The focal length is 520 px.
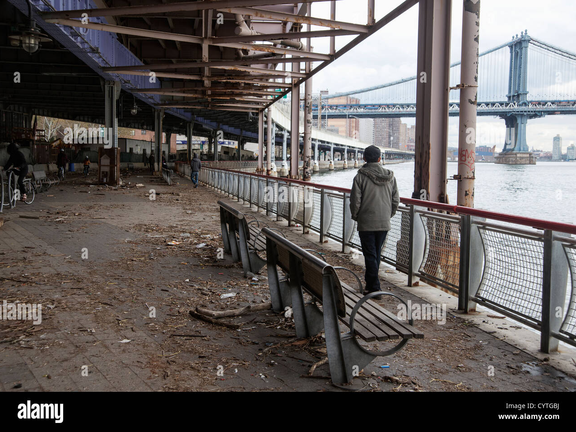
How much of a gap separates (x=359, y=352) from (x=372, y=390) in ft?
0.87

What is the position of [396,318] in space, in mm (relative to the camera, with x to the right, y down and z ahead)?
(794, 753, 3784)

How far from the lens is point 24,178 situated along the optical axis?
48.3 feet

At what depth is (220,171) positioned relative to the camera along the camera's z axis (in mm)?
24690

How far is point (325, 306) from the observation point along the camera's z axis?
11.6 ft

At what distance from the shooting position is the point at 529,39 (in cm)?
7460

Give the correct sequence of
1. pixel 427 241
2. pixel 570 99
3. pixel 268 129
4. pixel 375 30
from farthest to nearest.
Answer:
pixel 570 99, pixel 268 129, pixel 375 30, pixel 427 241

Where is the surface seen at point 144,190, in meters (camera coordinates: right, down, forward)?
(-6.28, -1.12, 22.63)

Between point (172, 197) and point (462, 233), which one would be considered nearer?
point (462, 233)

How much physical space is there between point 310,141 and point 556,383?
1925 cm

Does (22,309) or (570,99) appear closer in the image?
(22,309)

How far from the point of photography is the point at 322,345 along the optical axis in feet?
14.1

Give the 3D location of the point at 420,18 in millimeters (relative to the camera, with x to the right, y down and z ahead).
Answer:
(2266, -3373, 8850)

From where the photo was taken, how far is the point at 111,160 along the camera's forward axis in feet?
76.9

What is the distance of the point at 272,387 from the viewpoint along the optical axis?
343 cm

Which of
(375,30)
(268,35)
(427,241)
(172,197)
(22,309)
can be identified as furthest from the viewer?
(172,197)

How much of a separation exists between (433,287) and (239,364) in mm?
3554

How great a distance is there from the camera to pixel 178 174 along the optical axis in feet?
150

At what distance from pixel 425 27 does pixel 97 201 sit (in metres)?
11.7

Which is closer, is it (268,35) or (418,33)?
(418,33)

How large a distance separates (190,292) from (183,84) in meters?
25.2

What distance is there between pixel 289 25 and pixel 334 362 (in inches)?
721

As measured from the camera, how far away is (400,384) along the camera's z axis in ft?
11.7
